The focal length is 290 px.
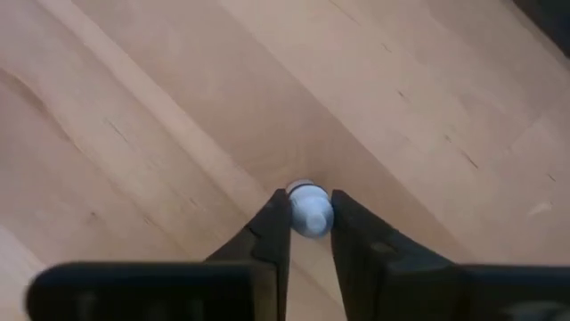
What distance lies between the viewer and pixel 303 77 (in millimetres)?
124

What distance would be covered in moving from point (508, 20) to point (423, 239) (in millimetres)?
100

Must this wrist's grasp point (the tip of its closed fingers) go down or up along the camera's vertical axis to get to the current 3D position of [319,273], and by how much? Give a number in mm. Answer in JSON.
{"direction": "down", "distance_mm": 31}

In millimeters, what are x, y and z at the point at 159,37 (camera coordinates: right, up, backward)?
(-55, 54, -124)

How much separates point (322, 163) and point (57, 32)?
0.423ft

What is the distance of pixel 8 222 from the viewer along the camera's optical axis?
0.125 m

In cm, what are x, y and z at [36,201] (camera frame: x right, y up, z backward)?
(-10.9, -1.7, -12.5)

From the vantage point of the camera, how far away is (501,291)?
0.110ft

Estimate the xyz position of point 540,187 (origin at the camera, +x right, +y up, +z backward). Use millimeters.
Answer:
(110, -11, -123)

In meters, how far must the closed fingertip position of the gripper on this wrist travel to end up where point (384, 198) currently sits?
0.036

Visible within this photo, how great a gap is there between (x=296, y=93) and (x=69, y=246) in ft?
0.395

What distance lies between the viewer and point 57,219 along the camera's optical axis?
12.5cm

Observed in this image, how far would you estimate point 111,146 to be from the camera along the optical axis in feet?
0.409

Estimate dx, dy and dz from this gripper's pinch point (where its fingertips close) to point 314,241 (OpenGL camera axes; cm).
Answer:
(0.2, -1.6, -1.7)

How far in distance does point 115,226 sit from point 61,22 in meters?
0.092

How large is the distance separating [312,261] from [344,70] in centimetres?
8.4

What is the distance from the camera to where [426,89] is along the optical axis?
12.2 cm

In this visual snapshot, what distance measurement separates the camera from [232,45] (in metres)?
0.124

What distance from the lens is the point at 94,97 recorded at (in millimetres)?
124

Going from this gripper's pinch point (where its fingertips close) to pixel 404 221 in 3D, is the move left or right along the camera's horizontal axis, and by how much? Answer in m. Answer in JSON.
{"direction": "right", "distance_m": 0.041}

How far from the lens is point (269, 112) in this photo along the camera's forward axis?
0.409 feet

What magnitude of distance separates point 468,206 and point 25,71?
20.1cm
